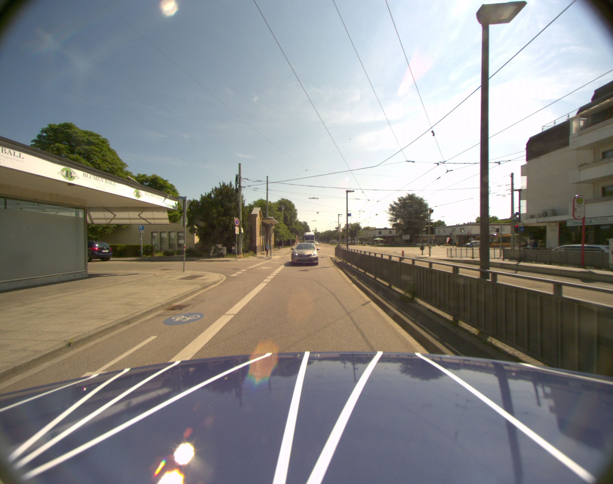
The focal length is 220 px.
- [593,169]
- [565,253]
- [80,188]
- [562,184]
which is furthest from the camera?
[562,184]

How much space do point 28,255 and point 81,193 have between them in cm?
251

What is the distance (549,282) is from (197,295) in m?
13.7

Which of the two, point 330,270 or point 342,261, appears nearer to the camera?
point 330,270

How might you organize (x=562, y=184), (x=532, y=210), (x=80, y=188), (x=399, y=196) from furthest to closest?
(x=399, y=196), (x=532, y=210), (x=562, y=184), (x=80, y=188)

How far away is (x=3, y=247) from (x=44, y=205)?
1.63 m

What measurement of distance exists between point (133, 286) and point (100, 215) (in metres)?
4.71

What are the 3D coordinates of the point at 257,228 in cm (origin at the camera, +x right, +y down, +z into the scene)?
(-546, -169, 2325)

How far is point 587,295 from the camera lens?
6872 millimetres

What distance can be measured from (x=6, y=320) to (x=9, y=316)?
0.87 ft

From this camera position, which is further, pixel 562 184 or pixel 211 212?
pixel 562 184

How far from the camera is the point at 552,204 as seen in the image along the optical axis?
20.6 metres

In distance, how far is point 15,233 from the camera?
632cm

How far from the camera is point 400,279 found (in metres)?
5.56

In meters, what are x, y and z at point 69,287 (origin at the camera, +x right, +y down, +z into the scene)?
(-8.11, 1.45, 7.32)

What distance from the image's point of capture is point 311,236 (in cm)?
5073

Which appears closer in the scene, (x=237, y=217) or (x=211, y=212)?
(x=211, y=212)

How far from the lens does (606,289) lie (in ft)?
25.3

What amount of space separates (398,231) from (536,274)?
227ft

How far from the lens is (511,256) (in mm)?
14407

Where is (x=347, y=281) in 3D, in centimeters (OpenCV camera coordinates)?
(161, 151, 877)

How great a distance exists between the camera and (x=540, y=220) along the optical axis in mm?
20011

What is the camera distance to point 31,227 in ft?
21.9
